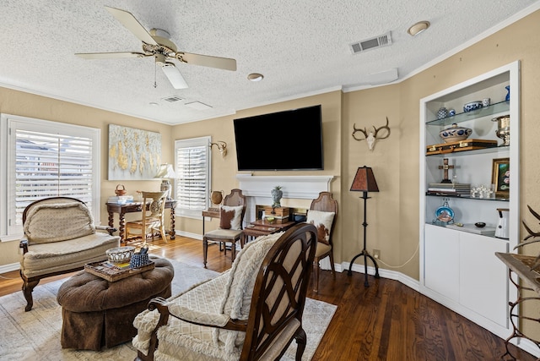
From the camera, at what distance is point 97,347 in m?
1.85

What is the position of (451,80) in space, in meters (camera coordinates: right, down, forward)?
(1.97, -1.08, 2.60)

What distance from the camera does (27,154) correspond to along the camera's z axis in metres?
3.63

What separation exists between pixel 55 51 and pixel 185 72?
132 cm

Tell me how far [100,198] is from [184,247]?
5.98ft

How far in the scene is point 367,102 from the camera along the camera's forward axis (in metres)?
3.47

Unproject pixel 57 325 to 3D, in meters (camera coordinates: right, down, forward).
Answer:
(-1.95, 1.32, 2.20)

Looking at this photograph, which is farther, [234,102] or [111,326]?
[234,102]

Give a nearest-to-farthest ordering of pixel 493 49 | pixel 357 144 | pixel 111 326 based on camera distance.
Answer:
pixel 111 326 → pixel 493 49 → pixel 357 144

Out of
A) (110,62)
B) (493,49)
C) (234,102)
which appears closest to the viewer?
(493,49)

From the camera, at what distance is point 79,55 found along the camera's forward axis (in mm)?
2053

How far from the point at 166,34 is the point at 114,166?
3456mm

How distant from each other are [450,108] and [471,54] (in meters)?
0.60

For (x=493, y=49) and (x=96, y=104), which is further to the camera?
(x=96, y=104)

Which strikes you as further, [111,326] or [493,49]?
[493,49]

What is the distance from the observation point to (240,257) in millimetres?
1239

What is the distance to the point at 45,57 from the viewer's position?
268cm

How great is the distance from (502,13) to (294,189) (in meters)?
2.90

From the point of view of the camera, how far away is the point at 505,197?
2178 millimetres

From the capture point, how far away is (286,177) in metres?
3.94

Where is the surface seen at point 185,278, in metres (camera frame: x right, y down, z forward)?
(-1.16, 1.34, 3.27)

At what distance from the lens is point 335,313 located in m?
2.45

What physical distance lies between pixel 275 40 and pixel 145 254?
2383mm
